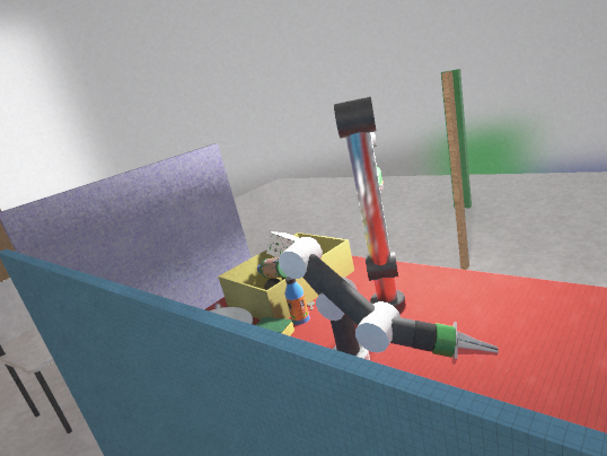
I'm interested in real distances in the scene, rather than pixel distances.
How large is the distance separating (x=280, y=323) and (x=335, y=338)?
0.254 m

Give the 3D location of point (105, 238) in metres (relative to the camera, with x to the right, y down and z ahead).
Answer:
(-0.718, 0.040, 1.567)

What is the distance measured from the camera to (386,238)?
43.86 inches

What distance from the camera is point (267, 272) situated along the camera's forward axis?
4.581 ft

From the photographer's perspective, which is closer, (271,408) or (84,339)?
(271,408)

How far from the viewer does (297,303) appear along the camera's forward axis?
4.017 feet

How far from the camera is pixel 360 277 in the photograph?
4.742 ft

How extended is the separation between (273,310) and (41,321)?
0.586m

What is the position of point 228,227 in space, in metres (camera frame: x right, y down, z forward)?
(-0.346, -0.002, 1.976)

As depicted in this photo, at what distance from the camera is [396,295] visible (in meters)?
1.200

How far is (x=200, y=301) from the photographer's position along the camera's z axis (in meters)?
1.883

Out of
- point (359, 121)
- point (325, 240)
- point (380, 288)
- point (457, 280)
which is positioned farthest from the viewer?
point (325, 240)

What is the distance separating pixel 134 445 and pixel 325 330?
0.539 metres

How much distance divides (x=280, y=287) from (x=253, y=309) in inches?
5.43

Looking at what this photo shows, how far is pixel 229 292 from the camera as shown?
4.614 feet

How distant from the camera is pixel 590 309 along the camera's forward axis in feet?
3.309

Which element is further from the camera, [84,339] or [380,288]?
[380,288]
